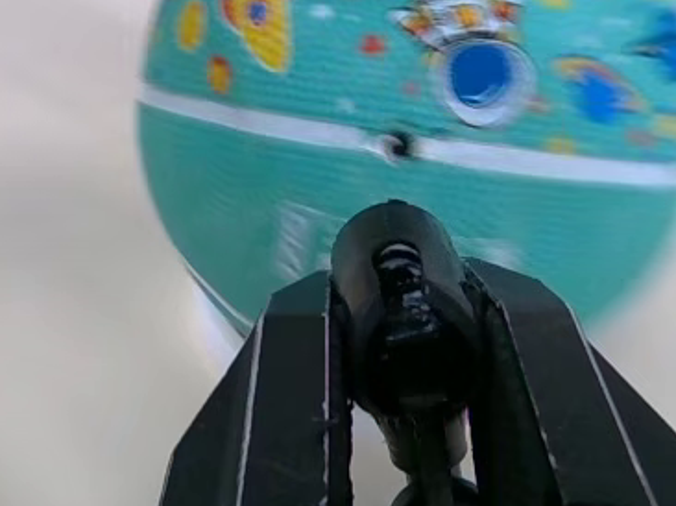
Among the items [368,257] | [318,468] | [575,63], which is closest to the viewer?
[318,468]

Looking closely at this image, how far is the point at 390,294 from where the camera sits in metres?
0.082

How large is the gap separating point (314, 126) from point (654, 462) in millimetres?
123

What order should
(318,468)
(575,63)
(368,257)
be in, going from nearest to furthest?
(318,468) → (368,257) → (575,63)

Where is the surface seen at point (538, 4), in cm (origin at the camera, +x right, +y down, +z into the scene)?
(4.7, -5.8, 16.7)

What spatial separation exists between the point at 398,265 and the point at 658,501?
37 millimetres

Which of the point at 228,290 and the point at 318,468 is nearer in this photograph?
the point at 318,468

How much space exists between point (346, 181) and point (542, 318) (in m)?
0.100

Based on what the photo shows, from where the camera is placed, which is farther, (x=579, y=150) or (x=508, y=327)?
(x=579, y=150)

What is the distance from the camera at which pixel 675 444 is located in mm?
65

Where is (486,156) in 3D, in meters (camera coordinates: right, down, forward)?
(0.035, -0.023, 0.171)

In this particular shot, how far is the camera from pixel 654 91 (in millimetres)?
173

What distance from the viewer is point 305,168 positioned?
174 millimetres

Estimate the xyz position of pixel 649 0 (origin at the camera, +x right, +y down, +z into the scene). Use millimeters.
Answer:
(74, -60, 171)

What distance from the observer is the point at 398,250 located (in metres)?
0.089

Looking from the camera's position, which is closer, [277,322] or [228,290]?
[277,322]

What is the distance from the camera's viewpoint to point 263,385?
7.2 centimetres

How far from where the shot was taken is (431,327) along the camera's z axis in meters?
0.078

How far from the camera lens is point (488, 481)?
7.9cm

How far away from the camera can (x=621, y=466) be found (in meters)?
0.062

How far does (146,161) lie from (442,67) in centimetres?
8.9

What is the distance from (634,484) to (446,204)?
0.382ft

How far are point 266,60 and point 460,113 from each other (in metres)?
0.048
